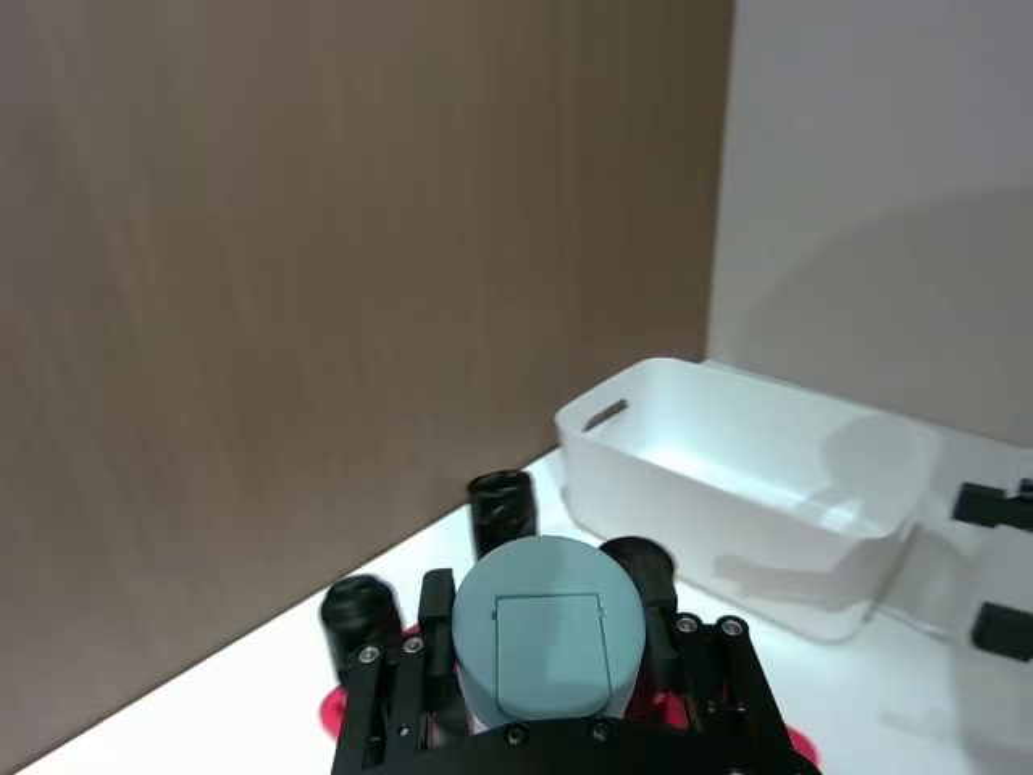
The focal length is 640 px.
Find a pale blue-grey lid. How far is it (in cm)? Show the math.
Pixel: (538, 646)
Opposite edges: (452, 637), (645, 619)
Apparent size = √((645 - 452)² + (637 - 619)²) = 194 px
Real size ≈ 5.0 cm
Depth = focal length · real size / apparent size = 640 · 5.0 / 194 = 16.5 cm
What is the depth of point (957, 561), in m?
0.56
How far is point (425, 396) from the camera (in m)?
0.60
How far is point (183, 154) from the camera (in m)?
0.40
